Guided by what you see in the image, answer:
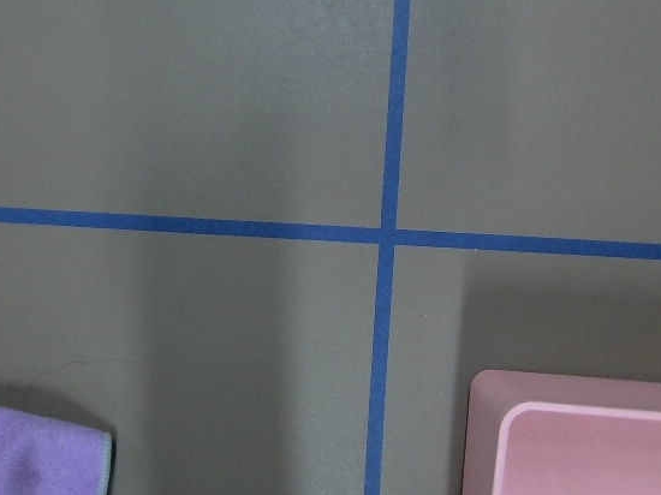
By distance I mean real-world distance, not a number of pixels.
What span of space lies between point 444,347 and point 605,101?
0.189m

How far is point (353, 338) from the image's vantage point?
1.184 feet

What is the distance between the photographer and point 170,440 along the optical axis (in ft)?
1.203

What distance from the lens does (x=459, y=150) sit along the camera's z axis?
357 millimetres

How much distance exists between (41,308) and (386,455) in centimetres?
24.6

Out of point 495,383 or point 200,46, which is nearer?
point 495,383

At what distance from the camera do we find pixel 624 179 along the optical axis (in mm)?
354

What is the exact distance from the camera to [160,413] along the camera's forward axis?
36.7 cm

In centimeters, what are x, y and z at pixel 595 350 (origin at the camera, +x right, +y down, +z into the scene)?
(16.9, 6.6, 35.6)

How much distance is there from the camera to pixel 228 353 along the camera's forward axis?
1.194 feet

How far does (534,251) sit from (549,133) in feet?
0.250

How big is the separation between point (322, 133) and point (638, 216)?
0.686 feet

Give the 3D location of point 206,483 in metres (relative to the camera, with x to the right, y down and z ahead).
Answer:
(-0.081, 0.154, 0.366)

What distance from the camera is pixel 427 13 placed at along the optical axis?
356mm

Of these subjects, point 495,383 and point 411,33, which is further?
point 411,33

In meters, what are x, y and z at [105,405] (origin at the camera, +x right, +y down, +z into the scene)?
(-0.148, 0.104, 0.368)

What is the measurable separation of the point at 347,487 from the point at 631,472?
0.591 ft

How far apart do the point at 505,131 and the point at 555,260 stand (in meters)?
0.089

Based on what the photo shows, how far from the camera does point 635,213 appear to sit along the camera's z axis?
354mm

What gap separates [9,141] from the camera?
366 millimetres

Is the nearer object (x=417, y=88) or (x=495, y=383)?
(x=495, y=383)
